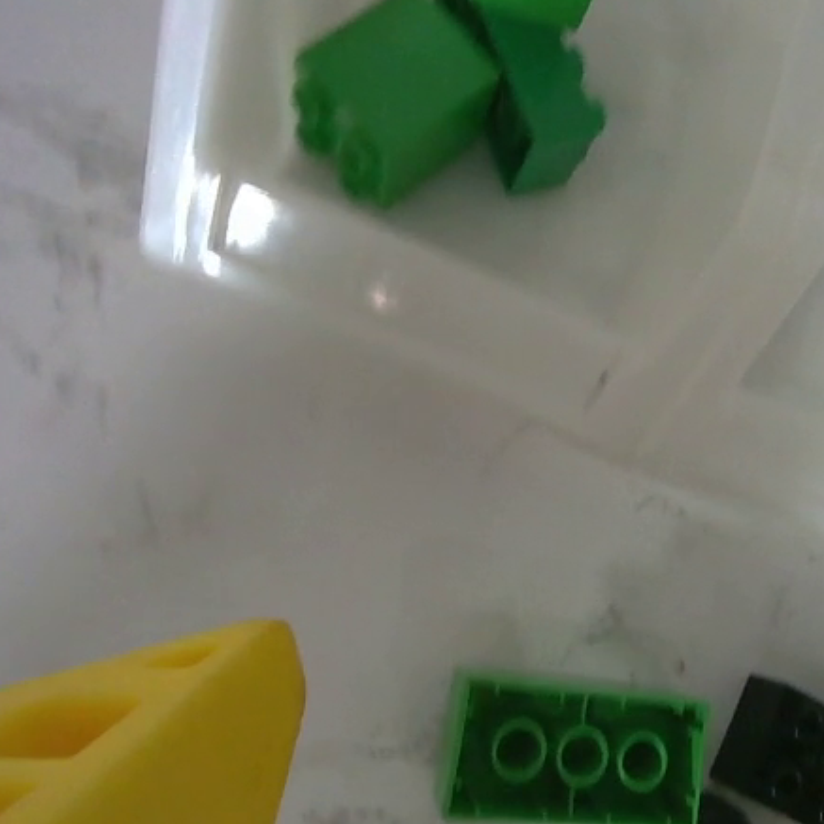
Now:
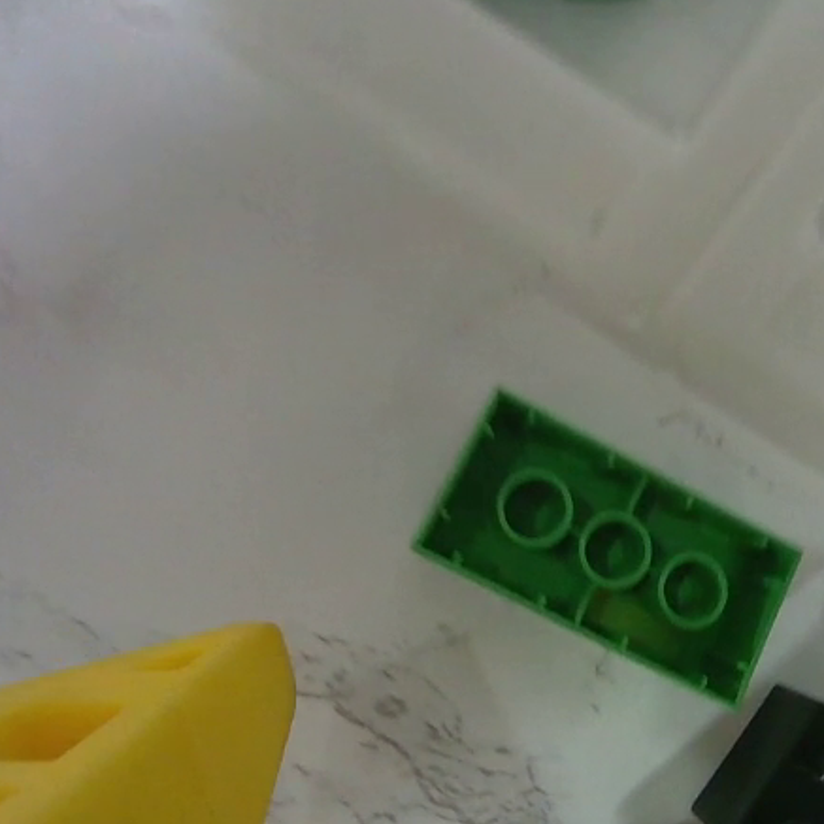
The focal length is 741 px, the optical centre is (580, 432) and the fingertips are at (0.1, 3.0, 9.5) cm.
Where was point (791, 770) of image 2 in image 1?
[775, 733]
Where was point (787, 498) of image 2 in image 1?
[732, 544]
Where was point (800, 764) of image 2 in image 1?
[781, 727]
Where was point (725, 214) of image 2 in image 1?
[675, 395]
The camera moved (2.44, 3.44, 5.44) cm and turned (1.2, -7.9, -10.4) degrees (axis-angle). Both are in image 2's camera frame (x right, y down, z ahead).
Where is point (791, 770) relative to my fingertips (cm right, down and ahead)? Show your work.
Match in image 1: (775, 733)
Lens distortion: small
Without the rotation = (775, 733) rotated by (-1.2, 7.9, 10.4) degrees = (827, 806)
Parallax in x = 827 - 791 = 36 px
Pixels from centre = 827 - 580 = 247 px
Depth = (focal length * move right - pixels from centre * move ahead) / parallax = (741 * 2.44 - 247 * 5.44) / 36 = (1808.04 - 1343.68) / 36 = 464.36 / 36 = 12.9 cm
Right of the camera = (x - centre x) * depth / focal length = (791 - 580) * 12.9 / 741 = 3.7 cm
Down from the camera = (y - centre y) * depth / focal length = (770 - 432) * 12.9 / 741 = 5.9 cm
From the fingertips = (right, down, depth) - fingertips = (3.7, 5.9, 12.9) - (0.1, 3.0, 9.5) = (3.6, 2.9, 3.4) cm
Between the fingers? no
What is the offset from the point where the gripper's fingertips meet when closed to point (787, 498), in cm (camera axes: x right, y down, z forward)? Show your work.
Match in image 1: (732, 544)
Lens distortion: small
Without the rotation = (732, 544) rotated by (-1.2, 7.9, 10.4) degrees = (817, 601)
Parallax in y = 601 - 498 = 103 px
Pixels from centre = 601 - 432 = 169 px
Depth = (focal length * move down - pixels from centre * move ahead) / parallax = (741 * 3.44 - 169 * 5.44) / 103 = (2549.04 - 919.36) / 103 = 1629.68 / 103 = 15.8 cm
Right of the camera = (x - centre x) * depth / focal length = (787 - 580) * 15.8 / 741 = 4.4 cm
Down from the camera = (y - centre y) * depth / focal length = (498 - 432) * 15.8 / 741 = 1.4 cm
From the fingertips = (right, down, depth) - fingertips = (4.4, 1.4, 15.8) - (0.1, 3.0, 9.5) = (4.3, -1.6, 6.3) cm
Between the fingers? no
